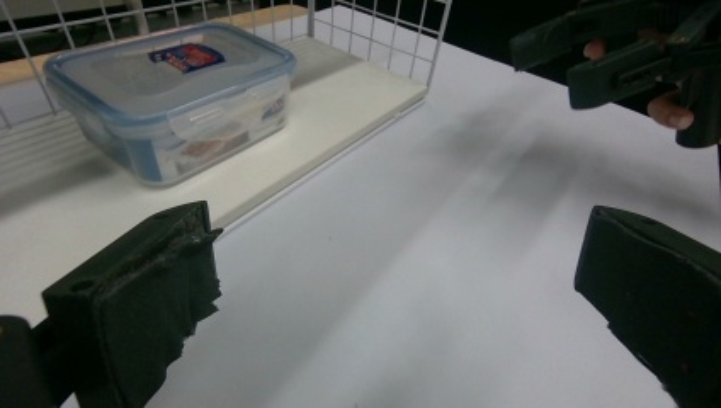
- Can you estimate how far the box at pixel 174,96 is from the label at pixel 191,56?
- It comes to 4.6cm.
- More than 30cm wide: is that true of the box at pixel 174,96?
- no
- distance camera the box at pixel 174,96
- Somewhere near 19.2cm.
